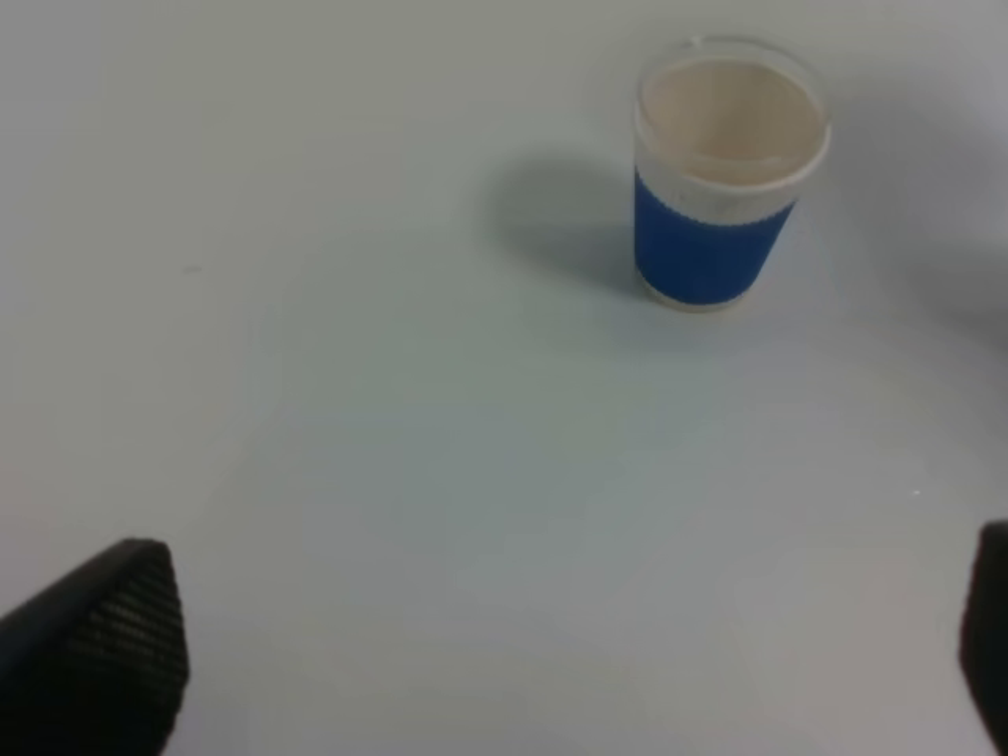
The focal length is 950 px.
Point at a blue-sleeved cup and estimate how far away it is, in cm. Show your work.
Pixel: (730, 118)
Endpoints: (733, 38), (733, 303)
Size in the image = 303 - 38 = 265 px
Physical size: about 10.7 cm
Depth = focal length * physical size / size in the image = 950 * 10.7 / 265 = 38.4 cm
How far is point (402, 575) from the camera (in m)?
0.35
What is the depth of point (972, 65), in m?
0.50
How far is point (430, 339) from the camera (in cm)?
40.7
